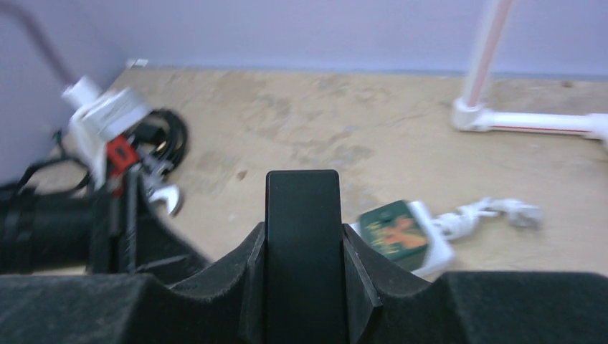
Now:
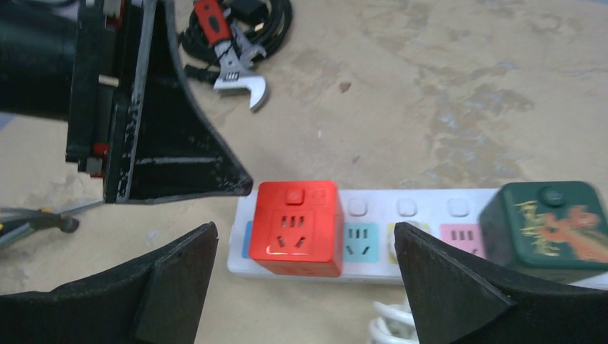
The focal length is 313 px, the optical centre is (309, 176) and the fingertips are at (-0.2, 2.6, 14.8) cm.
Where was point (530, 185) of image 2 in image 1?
[374, 211]
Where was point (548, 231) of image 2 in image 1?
[388, 237]
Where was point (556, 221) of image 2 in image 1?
[391, 230]
